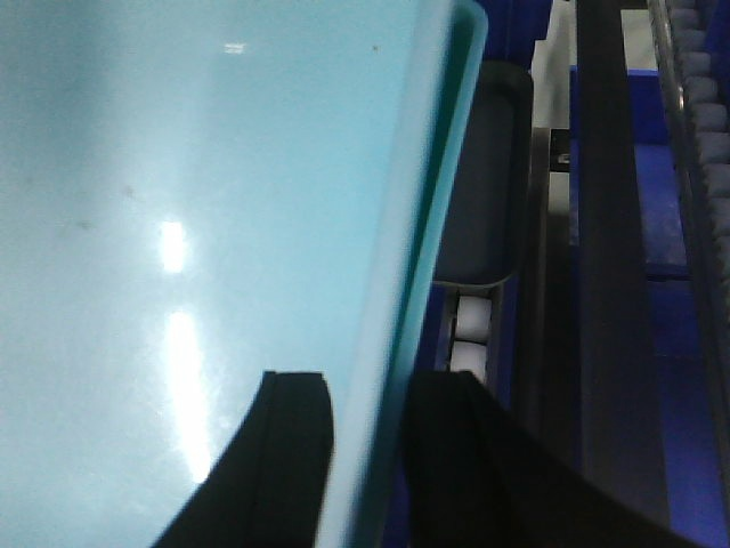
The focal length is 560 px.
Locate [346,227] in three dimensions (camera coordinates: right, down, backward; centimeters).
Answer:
(-0.6, -0.9, -19.1)

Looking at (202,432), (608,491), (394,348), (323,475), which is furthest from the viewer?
(608,491)

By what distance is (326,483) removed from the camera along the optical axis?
0.082 m

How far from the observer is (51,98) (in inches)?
8.13

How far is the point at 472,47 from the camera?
0.170 metres

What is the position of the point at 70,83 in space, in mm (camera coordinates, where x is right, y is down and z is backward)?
(-107, -62, -206)

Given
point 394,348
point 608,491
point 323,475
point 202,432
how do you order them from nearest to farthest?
point 323,475, point 394,348, point 202,432, point 608,491

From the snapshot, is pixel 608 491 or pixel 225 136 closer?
pixel 225 136

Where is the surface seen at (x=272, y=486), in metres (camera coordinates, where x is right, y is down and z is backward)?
(-0.013, 0.032, -0.078)

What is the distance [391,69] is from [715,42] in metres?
0.391

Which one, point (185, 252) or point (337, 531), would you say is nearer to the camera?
point (337, 531)

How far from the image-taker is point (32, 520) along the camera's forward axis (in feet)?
0.566

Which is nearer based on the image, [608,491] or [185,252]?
[185,252]

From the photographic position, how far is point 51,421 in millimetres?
180

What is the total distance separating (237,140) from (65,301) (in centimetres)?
7.9

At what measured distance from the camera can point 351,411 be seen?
10.9cm

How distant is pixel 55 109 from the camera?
20.6cm

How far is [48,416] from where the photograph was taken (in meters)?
0.181

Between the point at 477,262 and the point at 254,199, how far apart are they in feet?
0.836

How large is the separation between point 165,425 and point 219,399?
0.018 meters

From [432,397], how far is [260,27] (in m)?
0.160

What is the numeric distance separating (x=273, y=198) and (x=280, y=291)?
1.31 inches

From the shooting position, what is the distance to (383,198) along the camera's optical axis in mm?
147
